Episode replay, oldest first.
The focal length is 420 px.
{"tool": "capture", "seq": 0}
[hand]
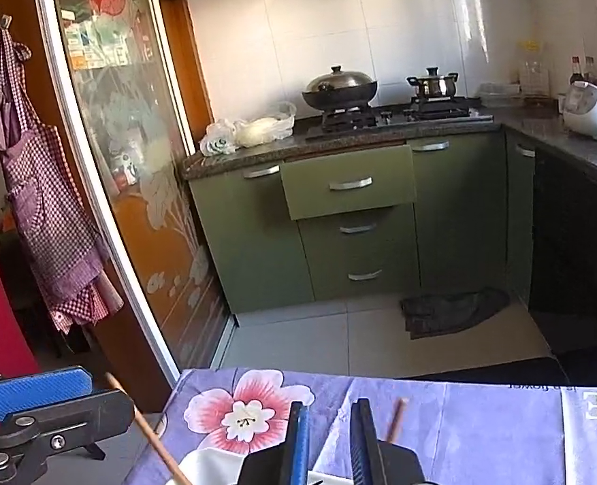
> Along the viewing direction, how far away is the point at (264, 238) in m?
1.73
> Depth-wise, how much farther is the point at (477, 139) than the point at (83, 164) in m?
0.44
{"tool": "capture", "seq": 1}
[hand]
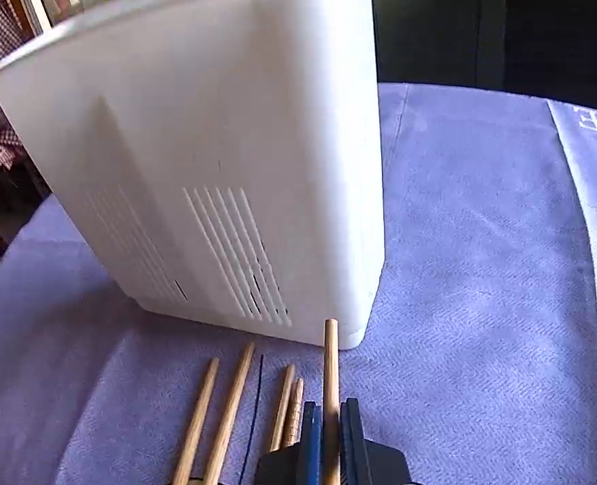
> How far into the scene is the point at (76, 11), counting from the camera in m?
1.03
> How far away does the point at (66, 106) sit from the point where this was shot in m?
0.10
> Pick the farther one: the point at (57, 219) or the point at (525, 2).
point at (525, 2)
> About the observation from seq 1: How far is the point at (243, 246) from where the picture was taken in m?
0.13
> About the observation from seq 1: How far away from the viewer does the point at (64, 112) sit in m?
0.11
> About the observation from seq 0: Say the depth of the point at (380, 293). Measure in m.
1.81
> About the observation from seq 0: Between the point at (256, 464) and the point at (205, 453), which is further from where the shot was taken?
point at (205, 453)
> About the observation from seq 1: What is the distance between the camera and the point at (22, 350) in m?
0.22
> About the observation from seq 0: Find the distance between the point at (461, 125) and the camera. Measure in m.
1.46
